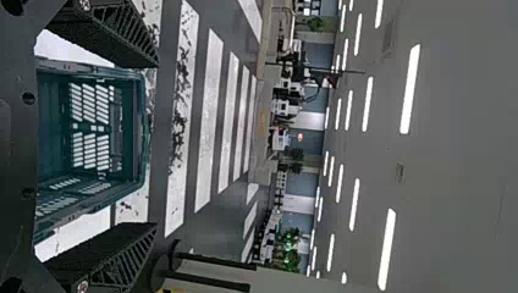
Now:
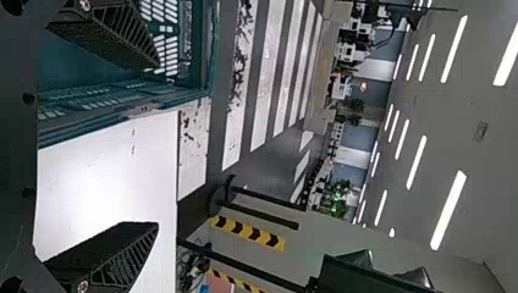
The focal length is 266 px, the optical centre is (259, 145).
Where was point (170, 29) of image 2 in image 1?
[101, 129]
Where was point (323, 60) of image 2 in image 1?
[261, 115]
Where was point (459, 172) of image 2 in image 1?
[390, 210]
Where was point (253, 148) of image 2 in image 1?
[198, 208]
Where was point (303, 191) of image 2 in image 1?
[254, 245]
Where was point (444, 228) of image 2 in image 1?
[386, 266]
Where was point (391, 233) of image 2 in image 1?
[343, 279]
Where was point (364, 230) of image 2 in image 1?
[317, 280]
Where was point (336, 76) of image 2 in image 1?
[274, 129]
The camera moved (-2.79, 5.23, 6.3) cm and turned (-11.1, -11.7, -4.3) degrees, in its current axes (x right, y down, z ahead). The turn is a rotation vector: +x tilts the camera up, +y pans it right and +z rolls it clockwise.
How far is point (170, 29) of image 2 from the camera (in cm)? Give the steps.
Match in image 1: (101, 129)
Lens distortion: small
With the camera's turn undone = (101, 129) rotated by (11.1, 11.7, 4.3) degrees = (167, 71)
Disparity in y = 71 - 29 = 42 px
Pixels from centre = 71 - 145 = -74 px
Depth = (focal length · move down - pixels from centre · move ahead) / disparity = (266 · 5.23 - (-74) · 6.3) / 42 = (1391.18 - (-466.2)) / 42 = 1857.38 / 42 = 44.2 cm
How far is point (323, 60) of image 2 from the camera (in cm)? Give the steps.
Match in image 1: (261, 115)
Lens distortion: small
With the camera's turn undone = (261, 115) rotated by (11.1, 11.7, 4.3) degrees = (322, 62)
Disparity in y = 62 - 60 = 2 px, too small to triangulate
Depth ≈ 653.9 cm
